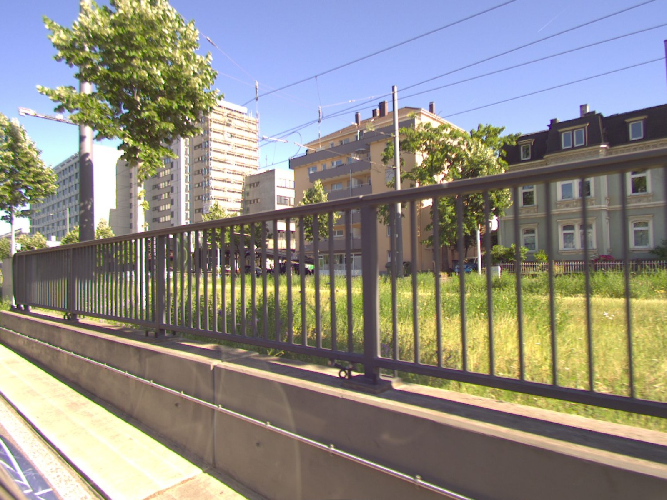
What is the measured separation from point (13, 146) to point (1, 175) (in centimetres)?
117

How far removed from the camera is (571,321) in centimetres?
511

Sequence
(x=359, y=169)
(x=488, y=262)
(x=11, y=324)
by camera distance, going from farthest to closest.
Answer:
(x=359, y=169) > (x=488, y=262) > (x=11, y=324)

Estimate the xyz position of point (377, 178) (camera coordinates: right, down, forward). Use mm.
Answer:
(4718, -7309, 43986)

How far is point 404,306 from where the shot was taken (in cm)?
656

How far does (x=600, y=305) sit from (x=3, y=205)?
1741 centimetres

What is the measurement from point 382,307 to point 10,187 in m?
13.5

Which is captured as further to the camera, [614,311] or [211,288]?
[211,288]

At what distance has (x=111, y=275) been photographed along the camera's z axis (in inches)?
181

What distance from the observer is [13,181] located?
13.6 metres

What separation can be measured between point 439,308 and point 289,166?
164 ft

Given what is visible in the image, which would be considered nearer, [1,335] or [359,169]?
[1,335]

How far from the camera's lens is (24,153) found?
46.2 ft

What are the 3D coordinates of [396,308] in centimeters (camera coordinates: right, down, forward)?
(102, 91, 668)

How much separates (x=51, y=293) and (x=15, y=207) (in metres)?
11.3

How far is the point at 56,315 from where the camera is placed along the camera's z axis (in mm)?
7435

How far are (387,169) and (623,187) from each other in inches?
813

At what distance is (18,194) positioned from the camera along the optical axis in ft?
46.9

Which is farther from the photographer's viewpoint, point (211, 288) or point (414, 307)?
point (211, 288)

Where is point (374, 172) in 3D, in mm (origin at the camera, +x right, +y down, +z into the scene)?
(4457, -8020, 44211)

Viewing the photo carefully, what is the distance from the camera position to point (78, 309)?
703 cm

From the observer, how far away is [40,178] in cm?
1453

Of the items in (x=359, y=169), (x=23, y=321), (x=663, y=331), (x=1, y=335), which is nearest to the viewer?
(x=663, y=331)
